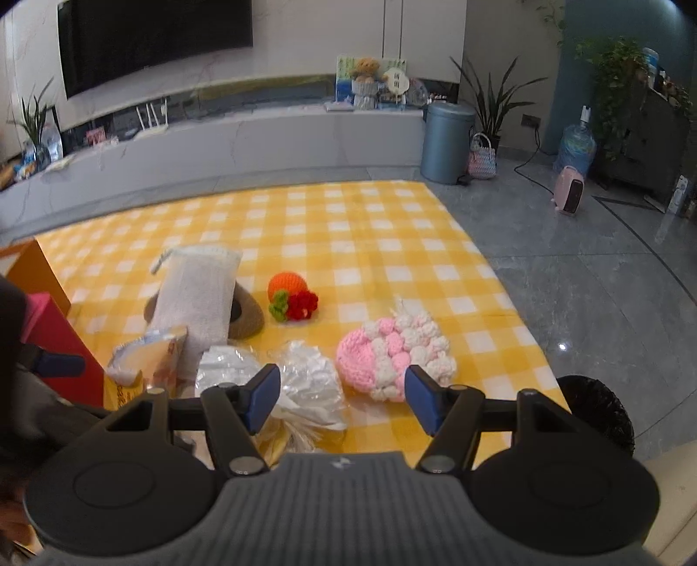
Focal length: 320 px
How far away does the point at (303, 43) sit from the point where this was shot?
The camera is separated from the point at (303, 43) by 4.4 ft.
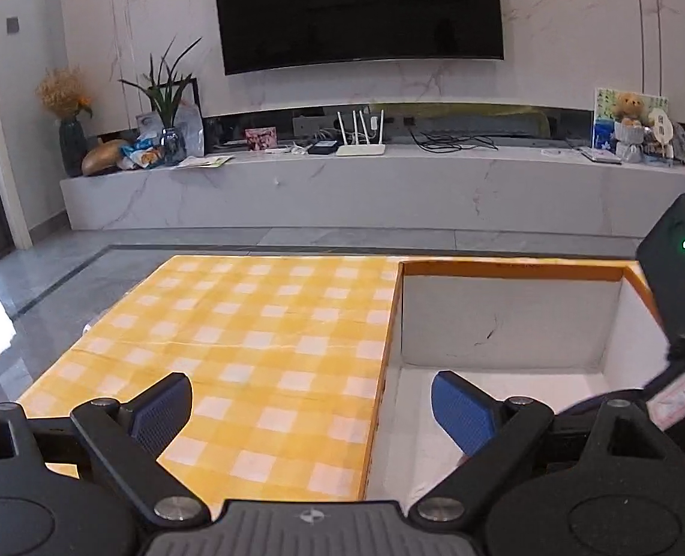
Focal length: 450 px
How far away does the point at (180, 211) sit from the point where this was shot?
The camera is separated from the point at (180, 211) by 6.6 ft.
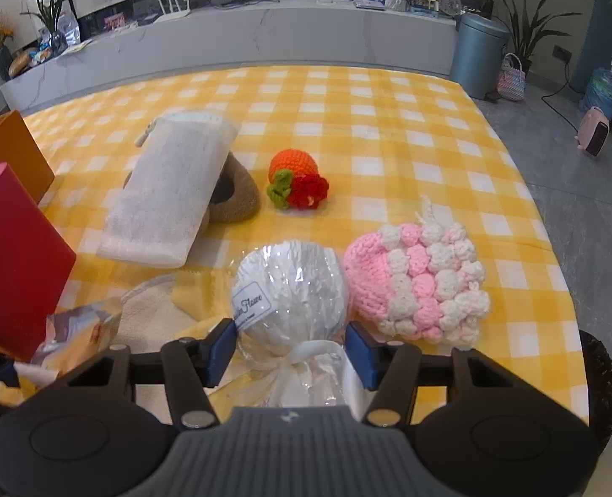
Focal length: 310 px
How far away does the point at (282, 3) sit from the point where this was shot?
The camera is separated from the point at (282, 3) by 4.0 ft.
